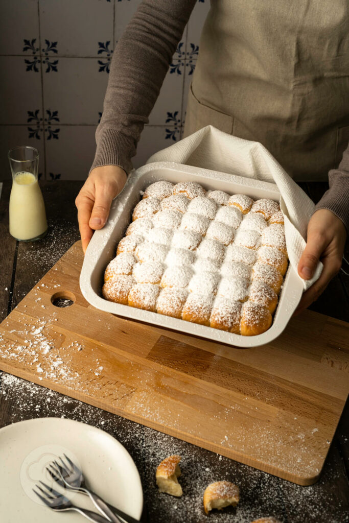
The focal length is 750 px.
Is the kitchen towel at (248, 166) at a shallower depth than the sugar dusted pastry at (202, 258)? Yes or no?

no

Work out how far the surface at (287, 102) is from the camera's viewpoint.

117.5 cm

What is the true 3D distance from the surface at (131, 379) to the baked bun at (169, 476)?

14.6 cm

